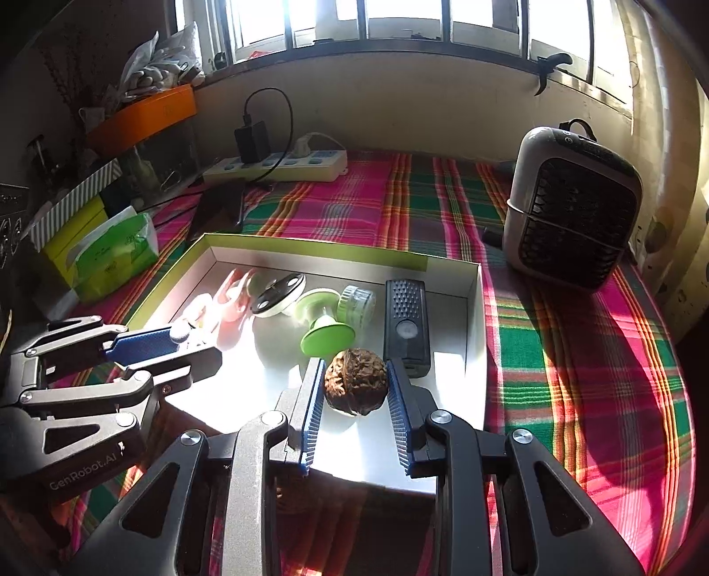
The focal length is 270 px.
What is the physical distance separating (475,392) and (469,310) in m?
0.07

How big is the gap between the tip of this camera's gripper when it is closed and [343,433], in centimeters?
4.2

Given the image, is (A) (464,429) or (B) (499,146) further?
(B) (499,146)

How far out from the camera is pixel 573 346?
6.26 inches

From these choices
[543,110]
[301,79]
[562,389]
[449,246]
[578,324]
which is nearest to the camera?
[562,389]

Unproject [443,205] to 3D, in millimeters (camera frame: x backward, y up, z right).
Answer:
(-300, 110, 108)

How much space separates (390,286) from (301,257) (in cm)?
7.8

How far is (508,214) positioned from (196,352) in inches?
9.48

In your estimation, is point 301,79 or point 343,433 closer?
point 343,433

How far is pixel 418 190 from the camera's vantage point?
0.33 metres

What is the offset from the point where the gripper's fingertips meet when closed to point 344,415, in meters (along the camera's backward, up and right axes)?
(-0.017, -0.032, -0.006)

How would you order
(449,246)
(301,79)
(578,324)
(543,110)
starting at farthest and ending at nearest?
1. (301,79)
2. (543,110)
3. (449,246)
4. (578,324)

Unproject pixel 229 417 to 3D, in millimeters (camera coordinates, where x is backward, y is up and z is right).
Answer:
(-147, -75, -77)

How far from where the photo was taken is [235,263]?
0.24 metres

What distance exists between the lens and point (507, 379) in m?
0.15

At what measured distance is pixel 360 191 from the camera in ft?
1.08

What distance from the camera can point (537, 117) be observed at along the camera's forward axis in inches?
12.10

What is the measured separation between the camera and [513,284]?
8.11 inches

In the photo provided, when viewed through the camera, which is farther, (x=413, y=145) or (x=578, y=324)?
(x=413, y=145)

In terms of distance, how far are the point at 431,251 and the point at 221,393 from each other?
20.8cm

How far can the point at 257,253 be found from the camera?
22.6 centimetres

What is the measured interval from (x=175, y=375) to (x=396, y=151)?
474 mm

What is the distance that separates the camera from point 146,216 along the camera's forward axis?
25.7cm

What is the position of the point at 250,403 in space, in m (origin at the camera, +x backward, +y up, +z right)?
(-0.154, -0.066, -0.064)

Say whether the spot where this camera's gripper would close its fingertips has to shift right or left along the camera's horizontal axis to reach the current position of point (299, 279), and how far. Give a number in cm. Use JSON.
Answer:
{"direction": "left", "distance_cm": 3.8}

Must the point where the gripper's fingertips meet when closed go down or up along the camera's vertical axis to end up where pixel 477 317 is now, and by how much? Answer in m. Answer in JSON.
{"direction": "up", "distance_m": 0.024}

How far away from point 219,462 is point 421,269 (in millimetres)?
169
